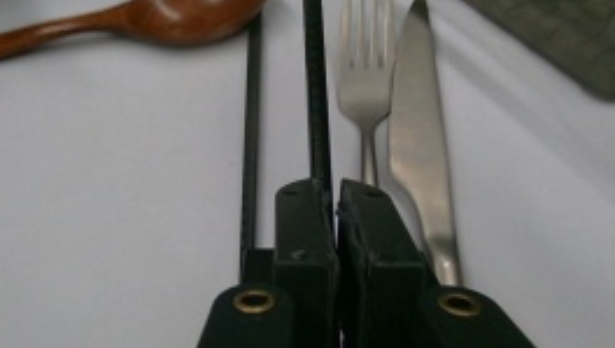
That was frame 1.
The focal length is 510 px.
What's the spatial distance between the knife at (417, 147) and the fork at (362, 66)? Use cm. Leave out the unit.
4.6
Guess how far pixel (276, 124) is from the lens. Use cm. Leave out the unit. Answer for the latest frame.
19.8
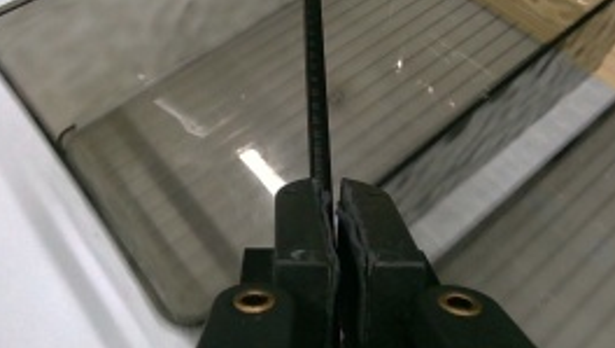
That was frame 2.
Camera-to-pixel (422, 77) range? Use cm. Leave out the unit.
27.7
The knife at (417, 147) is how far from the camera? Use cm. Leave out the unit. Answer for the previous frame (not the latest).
18.7
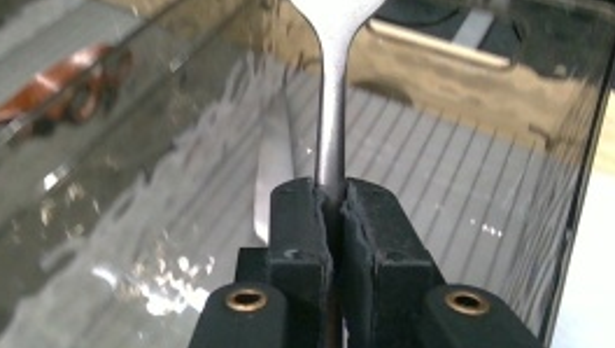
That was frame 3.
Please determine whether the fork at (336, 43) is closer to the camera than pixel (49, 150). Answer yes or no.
yes
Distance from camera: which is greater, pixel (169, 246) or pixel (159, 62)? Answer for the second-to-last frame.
pixel (159, 62)
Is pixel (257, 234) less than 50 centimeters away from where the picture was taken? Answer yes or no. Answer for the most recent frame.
yes
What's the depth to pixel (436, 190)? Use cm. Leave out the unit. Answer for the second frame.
21.4
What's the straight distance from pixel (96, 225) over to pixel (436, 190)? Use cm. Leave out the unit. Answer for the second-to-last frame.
15.3
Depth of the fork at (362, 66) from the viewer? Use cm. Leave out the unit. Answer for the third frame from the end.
21.1
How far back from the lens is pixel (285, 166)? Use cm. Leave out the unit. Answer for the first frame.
18.7
